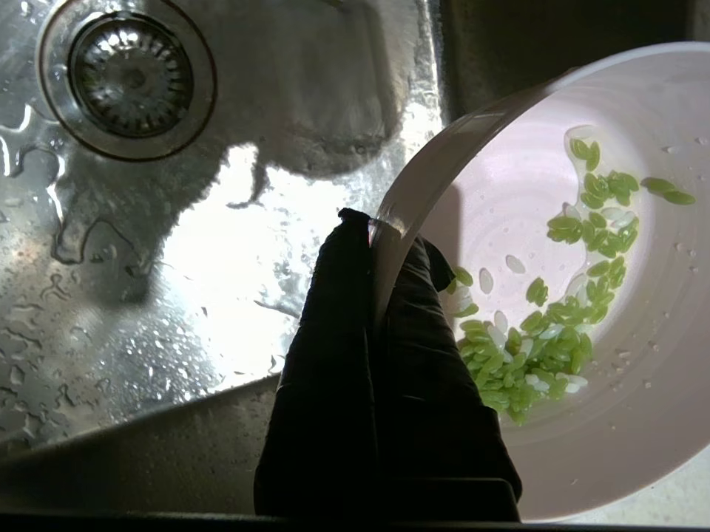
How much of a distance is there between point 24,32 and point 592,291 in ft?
1.156

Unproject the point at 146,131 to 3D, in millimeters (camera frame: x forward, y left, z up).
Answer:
(337, 150, 97)

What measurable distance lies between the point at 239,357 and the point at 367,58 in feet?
0.881

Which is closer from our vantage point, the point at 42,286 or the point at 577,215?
the point at 577,215

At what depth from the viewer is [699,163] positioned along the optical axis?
6.02 inches

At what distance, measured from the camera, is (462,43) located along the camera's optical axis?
0.346 metres

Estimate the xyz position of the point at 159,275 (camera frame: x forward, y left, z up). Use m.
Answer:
(0.371, 0.155, -0.008)

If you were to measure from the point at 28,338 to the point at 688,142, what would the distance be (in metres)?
0.415

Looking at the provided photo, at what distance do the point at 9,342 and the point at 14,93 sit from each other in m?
0.183

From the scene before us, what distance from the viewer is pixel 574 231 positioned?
0.165m

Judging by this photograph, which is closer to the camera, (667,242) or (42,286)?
(667,242)

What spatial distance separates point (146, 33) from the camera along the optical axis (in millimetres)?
318

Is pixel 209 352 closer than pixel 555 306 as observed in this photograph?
No

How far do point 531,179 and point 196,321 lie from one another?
1.024 feet

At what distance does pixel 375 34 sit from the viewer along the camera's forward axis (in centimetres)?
37.1

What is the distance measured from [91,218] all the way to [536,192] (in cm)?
30.9

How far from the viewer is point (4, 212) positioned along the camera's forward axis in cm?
31.7

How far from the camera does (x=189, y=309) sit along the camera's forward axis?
1.276ft

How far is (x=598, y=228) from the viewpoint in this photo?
0.545 ft

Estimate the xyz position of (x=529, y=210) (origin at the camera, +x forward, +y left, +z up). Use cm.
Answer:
(16.0, -5.6, 1.8)

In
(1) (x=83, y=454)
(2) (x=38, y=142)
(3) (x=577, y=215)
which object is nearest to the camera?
(3) (x=577, y=215)

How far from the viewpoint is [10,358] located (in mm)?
353

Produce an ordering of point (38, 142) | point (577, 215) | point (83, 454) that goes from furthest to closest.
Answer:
point (83, 454)
point (38, 142)
point (577, 215)
